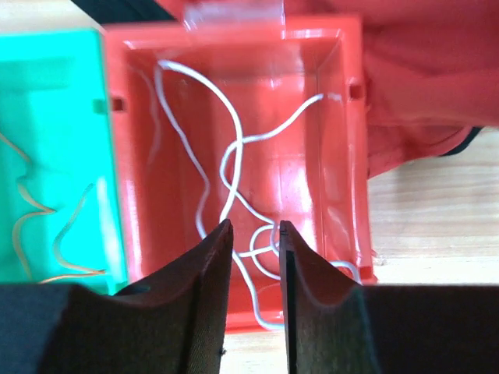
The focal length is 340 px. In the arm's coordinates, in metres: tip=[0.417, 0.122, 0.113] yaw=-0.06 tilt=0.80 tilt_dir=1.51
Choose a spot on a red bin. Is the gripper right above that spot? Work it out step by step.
Red bin: pixel (294, 171)
Spot straight below the gripper: (262, 204)
Gap right in the picture ≈ 0.023 m
Gap up in the picture ≈ 0.023 m
Picture right, in the arm's axes = (cos(yaw), sin(yaw)) = (cos(-0.06), sin(-0.06)) = (0.998, -0.060)
Picture up, in the arm's axes = (-sin(yaw), cos(yaw)) = (0.060, 0.998)
Move = gap right × picture right + gap up × picture up = 0.023 × (0.998, -0.060) + 0.023 × (0.060, 0.998) = (0.024, 0.022) m
Target = tip + move = (0.417, 0.122) + (0.024, 0.022) = (0.441, 0.144) m
Distance to move = √(0.024² + 0.022²) = 0.033 m
Lined up (within 0.02 m)? 0.033 ≥ 0.02, so no
